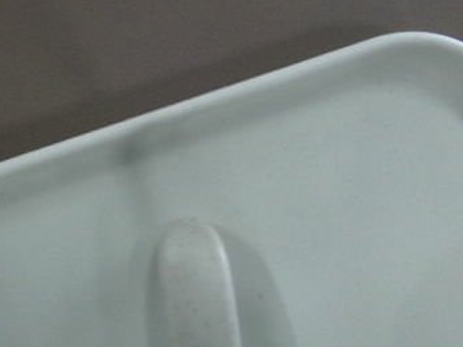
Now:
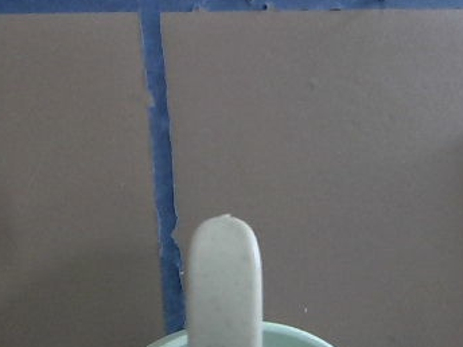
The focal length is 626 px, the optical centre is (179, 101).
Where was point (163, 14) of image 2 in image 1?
out of view
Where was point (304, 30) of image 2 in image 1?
out of view
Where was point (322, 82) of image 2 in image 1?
out of view
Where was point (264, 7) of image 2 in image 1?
out of view
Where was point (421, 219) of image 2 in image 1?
out of view
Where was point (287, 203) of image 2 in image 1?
out of view
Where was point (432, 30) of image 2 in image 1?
out of view
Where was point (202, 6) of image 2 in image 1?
out of view
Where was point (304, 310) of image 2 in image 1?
out of view
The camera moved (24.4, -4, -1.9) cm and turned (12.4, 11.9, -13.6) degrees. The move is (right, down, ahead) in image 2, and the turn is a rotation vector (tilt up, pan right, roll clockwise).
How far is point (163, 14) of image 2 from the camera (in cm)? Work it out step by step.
In image 1: out of view, so can't triangulate
Estimated depth ≈ 28.7 cm
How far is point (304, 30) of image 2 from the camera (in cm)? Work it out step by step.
In image 1: out of view, so can't triangulate
Estimated depth ≈ 31.0 cm
